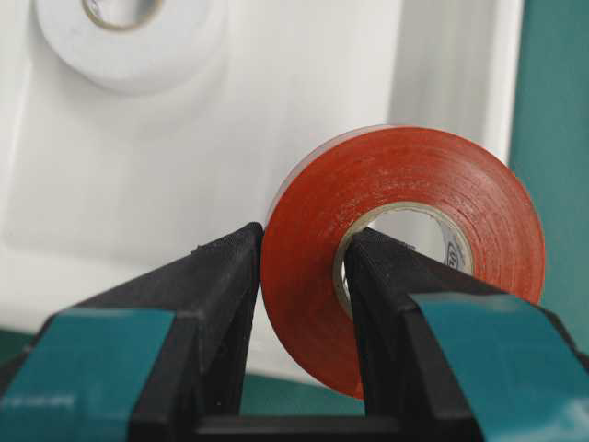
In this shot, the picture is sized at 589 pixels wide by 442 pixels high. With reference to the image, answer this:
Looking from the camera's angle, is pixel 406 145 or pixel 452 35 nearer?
pixel 406 145

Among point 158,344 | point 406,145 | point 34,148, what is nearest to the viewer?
point 158,344

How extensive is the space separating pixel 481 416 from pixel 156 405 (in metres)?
0.03

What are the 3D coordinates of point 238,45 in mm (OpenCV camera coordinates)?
(-20, -74, 251)

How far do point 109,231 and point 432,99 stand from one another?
144 millimetres

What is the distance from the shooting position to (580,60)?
0.780 feet

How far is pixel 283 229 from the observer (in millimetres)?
126

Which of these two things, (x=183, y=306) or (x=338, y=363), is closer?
(x=183, y=306)

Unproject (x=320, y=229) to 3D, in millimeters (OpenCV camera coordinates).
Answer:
(8, 3, 127)

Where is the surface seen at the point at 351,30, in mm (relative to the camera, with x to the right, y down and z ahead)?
(28, -79, 247)

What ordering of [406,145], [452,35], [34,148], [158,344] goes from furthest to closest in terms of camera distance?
[34,148]
[452,35]
[406,145]
[158,344]

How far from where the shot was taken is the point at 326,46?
247mm

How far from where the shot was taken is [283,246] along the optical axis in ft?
0.42

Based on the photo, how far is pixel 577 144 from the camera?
0.23m

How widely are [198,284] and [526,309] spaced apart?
1.92 inches

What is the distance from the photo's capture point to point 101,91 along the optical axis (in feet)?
0.84

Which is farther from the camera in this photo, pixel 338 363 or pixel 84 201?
pixel 84 201

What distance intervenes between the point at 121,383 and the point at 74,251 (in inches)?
7.74

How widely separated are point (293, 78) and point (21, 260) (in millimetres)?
139

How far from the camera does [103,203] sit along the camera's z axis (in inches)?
9.80

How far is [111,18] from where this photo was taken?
25.5 cm

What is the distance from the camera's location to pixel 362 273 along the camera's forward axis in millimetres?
110

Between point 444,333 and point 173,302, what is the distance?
3.8 cm
